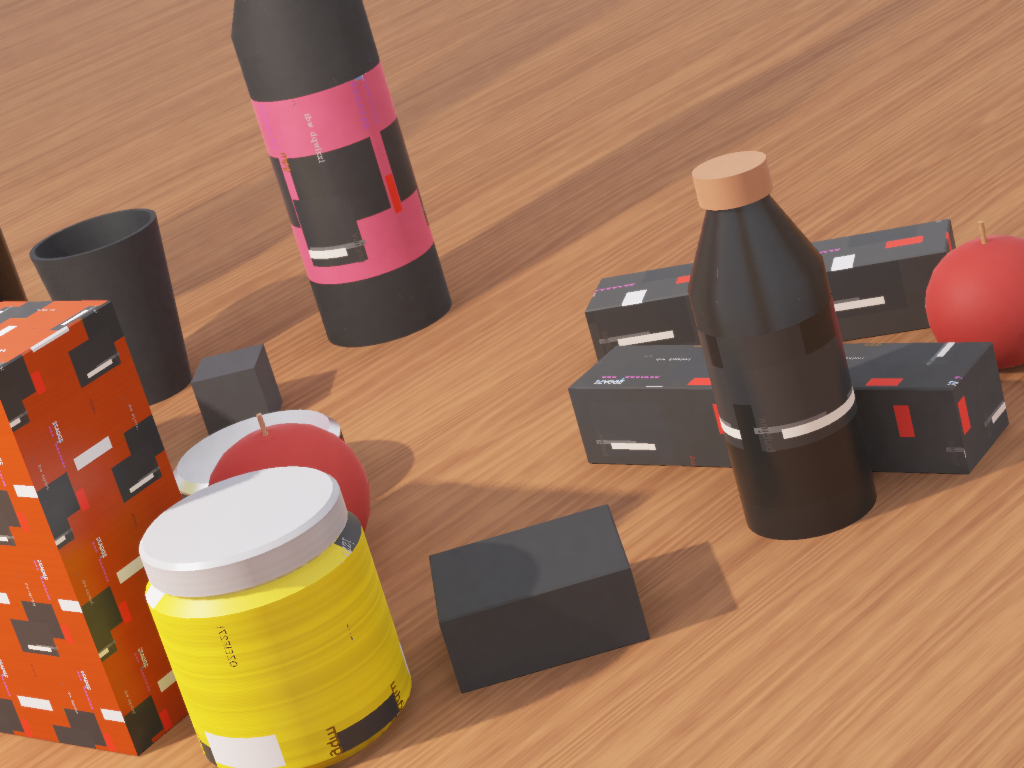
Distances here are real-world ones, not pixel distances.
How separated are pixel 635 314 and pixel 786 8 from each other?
69.8cm

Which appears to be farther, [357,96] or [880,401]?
[357,96]

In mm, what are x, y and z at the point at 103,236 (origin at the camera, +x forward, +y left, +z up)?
(1274, 240, 87)

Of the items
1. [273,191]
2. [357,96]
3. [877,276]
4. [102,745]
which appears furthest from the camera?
[273,191]

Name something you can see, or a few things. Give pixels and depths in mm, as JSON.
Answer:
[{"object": "box", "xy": [891, 384], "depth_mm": 904}, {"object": "bottle", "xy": [775, 358], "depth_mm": 856}]

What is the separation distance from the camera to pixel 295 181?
3.985 ft

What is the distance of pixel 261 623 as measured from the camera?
2.594ft

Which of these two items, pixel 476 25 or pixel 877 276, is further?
pixel 476 25

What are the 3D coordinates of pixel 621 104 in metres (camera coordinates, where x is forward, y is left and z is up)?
(1.580, -0.080, 0.203)

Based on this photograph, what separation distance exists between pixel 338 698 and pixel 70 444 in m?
0.14

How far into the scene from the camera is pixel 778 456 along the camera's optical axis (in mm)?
874

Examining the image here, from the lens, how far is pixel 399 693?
83.3 centimetres

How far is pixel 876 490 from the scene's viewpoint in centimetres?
91.0

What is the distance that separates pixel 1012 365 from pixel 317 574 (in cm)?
35.3

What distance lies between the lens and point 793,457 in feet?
2.86

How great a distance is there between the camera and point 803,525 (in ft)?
2.90

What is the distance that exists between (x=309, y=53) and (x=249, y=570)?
0.47 metres

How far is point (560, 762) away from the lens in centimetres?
78.0
